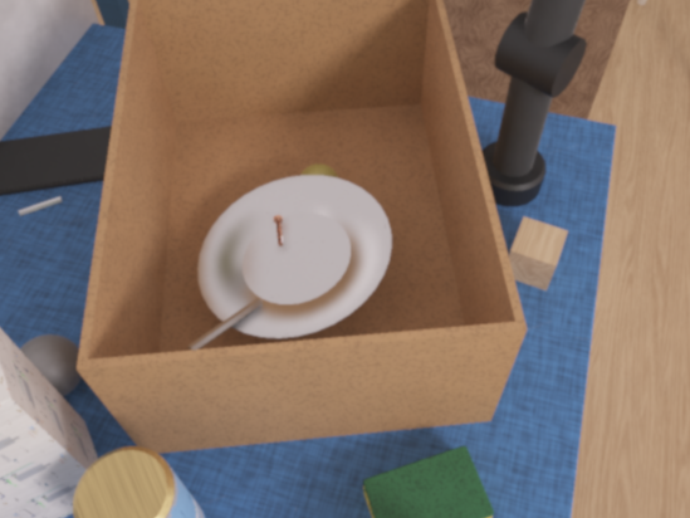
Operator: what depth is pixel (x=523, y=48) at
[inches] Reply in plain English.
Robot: About 23.5 inches.
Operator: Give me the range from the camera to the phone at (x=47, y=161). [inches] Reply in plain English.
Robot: About 31.0 inches from the camera.
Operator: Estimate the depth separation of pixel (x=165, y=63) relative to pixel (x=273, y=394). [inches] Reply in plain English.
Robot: About 9.0 inches further away.
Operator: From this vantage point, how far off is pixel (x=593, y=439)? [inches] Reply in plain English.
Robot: It's about 57.5 inches away.
